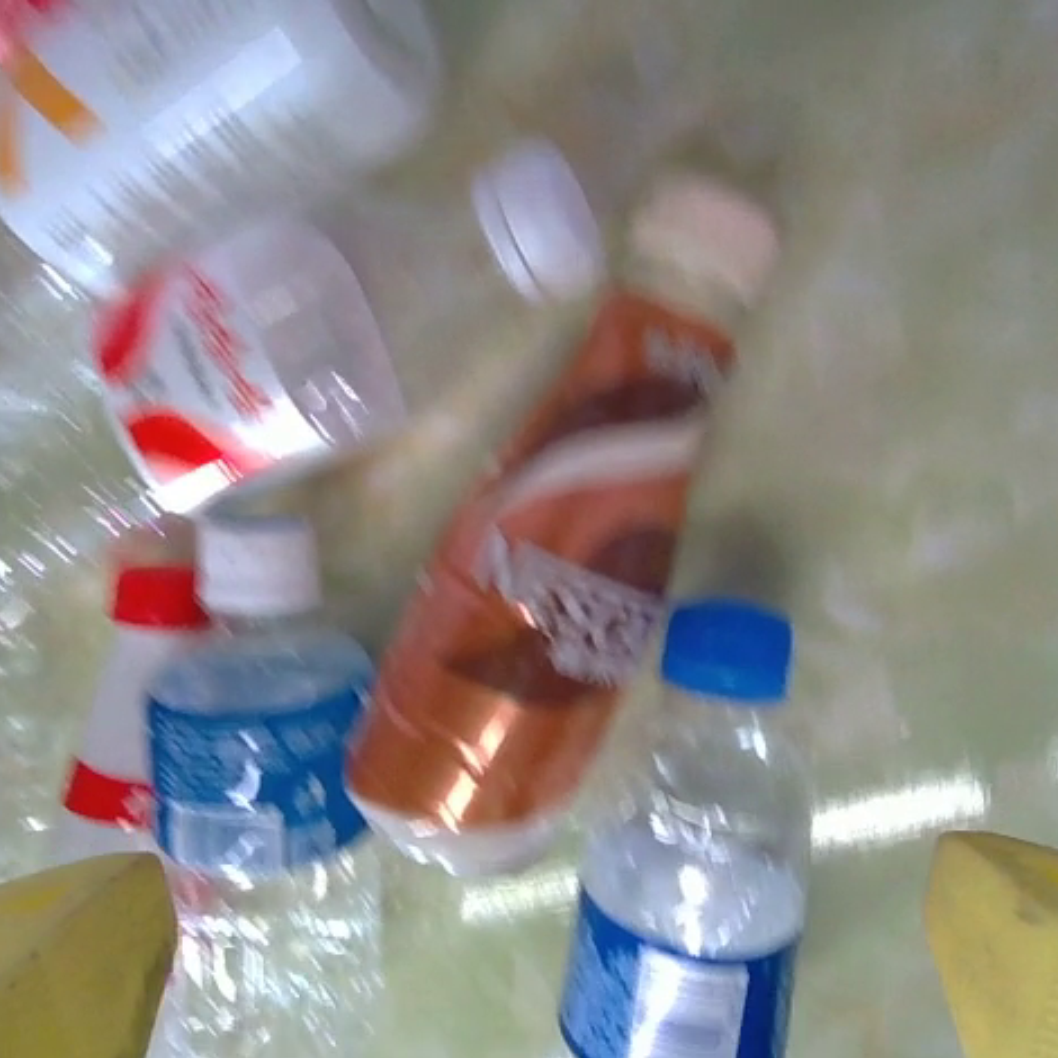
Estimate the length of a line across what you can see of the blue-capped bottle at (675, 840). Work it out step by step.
Real size ≈ 5.2 cm
Opposite edges: (597, 829), (807, 859)
Size in the image = sqrt((807 - 597)^2 + (859 - 829)^2) = 212 px
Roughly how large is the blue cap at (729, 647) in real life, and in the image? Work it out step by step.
Real size ≈ 2.8 cm
Opposite edges: (668, 637), (787, 658)
Size in the image = sqrt((787 - 668)^2 + (658 - 637)^2) = 121 px
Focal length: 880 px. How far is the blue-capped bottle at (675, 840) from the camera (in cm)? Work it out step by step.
Distance from the camera = focal length * real size / size in the image = 880 * 5.2 / 212 = 21.6 cm
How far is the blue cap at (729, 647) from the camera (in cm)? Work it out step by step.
Distance from the camera = focal length * real size / size in the image = 880 * 2.8 / 121 = 20.4 cm
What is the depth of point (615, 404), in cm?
19.4
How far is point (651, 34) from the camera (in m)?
0.217
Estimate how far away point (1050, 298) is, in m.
0.199
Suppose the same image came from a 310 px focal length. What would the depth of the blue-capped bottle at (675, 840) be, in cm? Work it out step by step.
Distance from the camera = focal length * real size / size in the image = 310 * 5.2 / 212 = 7.6 cm
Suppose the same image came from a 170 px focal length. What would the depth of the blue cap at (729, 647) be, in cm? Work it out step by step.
Distance from the camera = focal length * real size / size in the image = 170 * 2.8 / 121 = 3.9 cm
